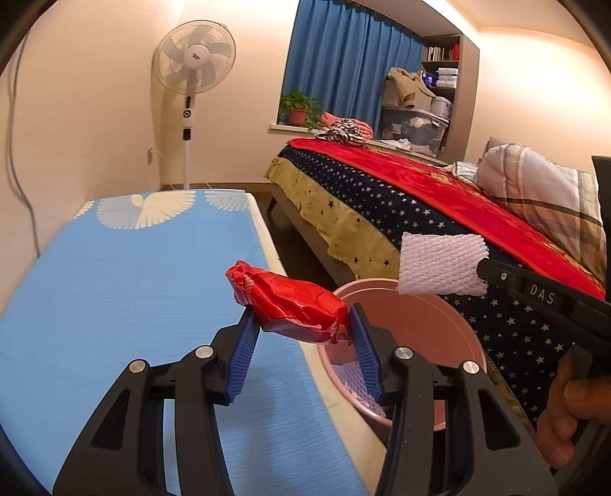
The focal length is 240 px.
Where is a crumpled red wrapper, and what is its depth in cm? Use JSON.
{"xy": [290, 303], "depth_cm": 10.5}
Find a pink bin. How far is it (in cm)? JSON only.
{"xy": [432, 321], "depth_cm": 33.9}
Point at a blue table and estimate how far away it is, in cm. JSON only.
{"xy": [115, 290], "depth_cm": 23.3}
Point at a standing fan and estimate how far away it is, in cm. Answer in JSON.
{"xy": [193, 65], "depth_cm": 78.7}
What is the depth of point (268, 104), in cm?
133.8
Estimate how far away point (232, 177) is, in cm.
151.1
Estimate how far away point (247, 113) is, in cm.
132.2
